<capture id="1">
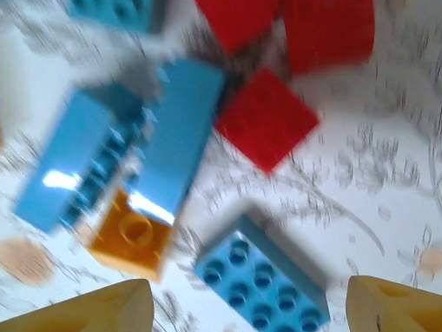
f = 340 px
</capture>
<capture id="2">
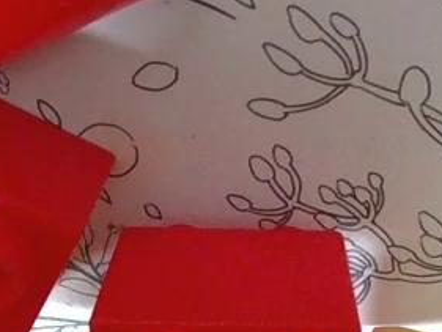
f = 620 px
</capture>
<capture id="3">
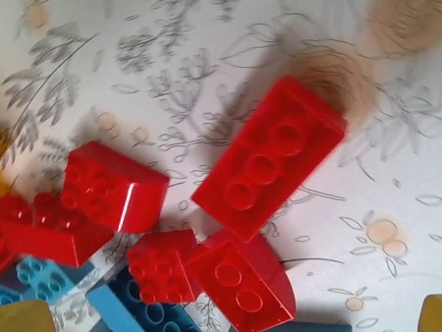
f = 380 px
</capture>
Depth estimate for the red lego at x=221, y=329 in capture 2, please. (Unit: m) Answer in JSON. {"result_m": 0.075}
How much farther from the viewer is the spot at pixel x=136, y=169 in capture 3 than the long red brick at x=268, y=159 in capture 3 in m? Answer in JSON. {"result_m": 0.042}
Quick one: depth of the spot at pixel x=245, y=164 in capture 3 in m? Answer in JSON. {"result_m": 0.154}
